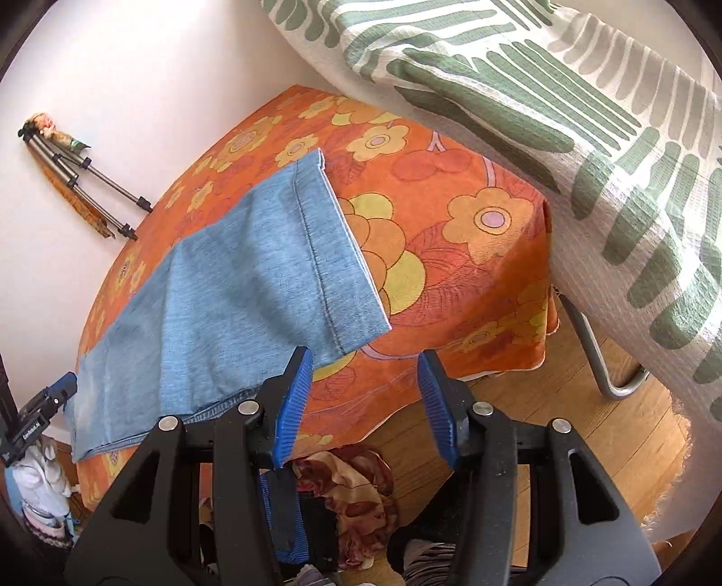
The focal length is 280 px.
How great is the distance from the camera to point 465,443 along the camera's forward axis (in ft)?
0.20

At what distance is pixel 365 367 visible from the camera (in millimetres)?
195

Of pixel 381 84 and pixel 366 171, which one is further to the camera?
pixel 381 84

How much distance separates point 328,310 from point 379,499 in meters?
0.44

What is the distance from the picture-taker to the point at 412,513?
1.212ft

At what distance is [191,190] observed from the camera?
0.45 metres

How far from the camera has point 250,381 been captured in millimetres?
161

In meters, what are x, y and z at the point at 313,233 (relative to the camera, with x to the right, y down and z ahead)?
(-0.038, -0.039, 0.208)

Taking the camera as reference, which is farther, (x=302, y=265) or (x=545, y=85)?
(x=545, y=85)

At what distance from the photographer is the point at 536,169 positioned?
18.4cm

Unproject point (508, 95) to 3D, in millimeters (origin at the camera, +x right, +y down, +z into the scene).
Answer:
(134, -174, 186)

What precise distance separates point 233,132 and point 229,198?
32.3 cm

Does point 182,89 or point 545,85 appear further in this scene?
point 182,89

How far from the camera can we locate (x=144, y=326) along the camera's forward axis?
278 mm

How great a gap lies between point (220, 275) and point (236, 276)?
0.03 meters

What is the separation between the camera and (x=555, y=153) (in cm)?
15.6

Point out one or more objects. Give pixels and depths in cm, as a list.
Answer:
- worktop [497, 280]: 19.8 cm
- hem [334, 253]: 19.3 cm

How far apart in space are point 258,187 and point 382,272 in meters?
0.16
